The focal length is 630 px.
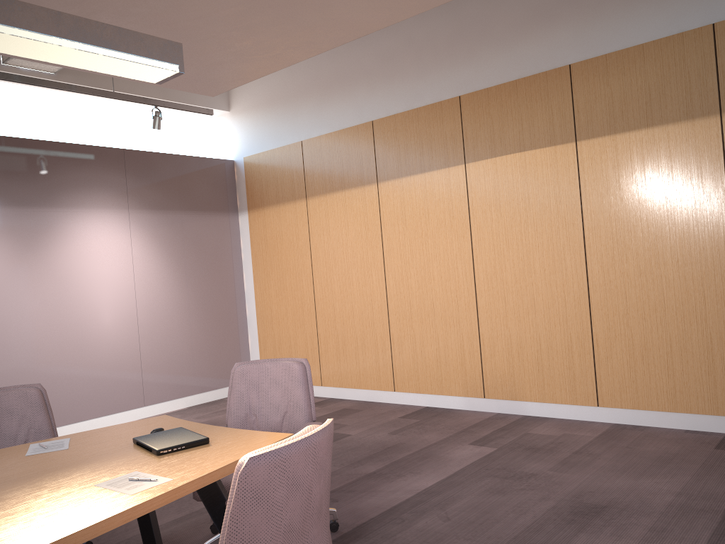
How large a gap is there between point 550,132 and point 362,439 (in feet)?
10.2

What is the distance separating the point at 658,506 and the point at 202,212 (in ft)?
19.7

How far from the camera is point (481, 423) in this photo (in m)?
5.58

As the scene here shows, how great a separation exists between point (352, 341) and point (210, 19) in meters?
4.00

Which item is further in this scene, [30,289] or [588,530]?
[30,289]

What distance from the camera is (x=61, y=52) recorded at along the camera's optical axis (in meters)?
2.51

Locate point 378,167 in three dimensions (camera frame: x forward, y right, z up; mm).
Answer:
(6703, 170, 1115)

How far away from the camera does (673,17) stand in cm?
480

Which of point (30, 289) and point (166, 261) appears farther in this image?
point (166, 261)

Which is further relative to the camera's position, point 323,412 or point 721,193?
point 323,412

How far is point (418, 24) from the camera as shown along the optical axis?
629 cm

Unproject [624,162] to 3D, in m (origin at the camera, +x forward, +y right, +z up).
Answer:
(5.08, 2.12, 0.88)

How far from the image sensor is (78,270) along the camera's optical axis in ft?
21.6

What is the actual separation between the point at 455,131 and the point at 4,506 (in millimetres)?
4990

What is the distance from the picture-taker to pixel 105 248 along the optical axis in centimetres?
683

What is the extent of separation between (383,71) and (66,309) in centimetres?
412

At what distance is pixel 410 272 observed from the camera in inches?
256

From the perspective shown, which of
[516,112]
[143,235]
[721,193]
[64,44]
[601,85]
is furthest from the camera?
[143,235]

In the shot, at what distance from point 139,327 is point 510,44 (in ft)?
16.1

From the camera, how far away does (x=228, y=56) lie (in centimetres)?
463

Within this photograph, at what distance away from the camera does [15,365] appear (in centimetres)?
606

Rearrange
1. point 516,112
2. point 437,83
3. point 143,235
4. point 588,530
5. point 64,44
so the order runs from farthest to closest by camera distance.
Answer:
1. point 143,235
2. point 437,83
3. point 516,112
4. point 588,530
5. point 64,44

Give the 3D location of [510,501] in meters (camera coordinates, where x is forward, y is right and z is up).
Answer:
(3.73, 0.88, -1.36)
